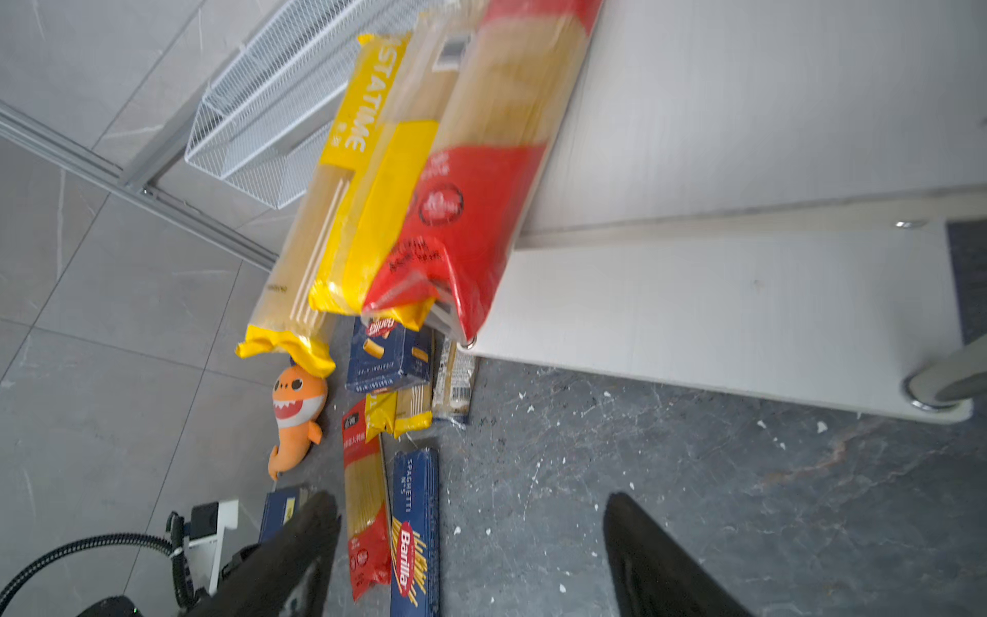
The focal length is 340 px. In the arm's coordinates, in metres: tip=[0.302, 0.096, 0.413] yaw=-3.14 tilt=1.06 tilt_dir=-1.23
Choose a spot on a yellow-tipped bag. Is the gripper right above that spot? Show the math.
Yellow-tipped bag: pixel (293, 328)
Spot straight below the gripper: (644, 506)
Offset right in the picture ≈ -0.165 m
Offset up in the picture ≈ 0.105 m
Picture right, in the arm's axes = (cos(yaw), sin(yaw)) = (cos(-3.14), sin(-3.14)) = (-1.000, -0.002)
Picture up, in the arm's axes = (-sin(yaw), cos(yaw)) = (0.002, -1.000)
Move = offset right × picture right + offset up × picture up = -0.165 × (-1.000, -0.002) + 0.105 × (0.002, -1.000) = (0.165, -0.105) m
Goal = tip + move = (0.302, 0.096) + (0.165, -0.105) = (0.467, -0.009) m
Length of the move = √(0.165² + (-0.105)²) = 0.196 m
Lined up (within 0.02 m)? 0.196 ≥ 0.02, so no
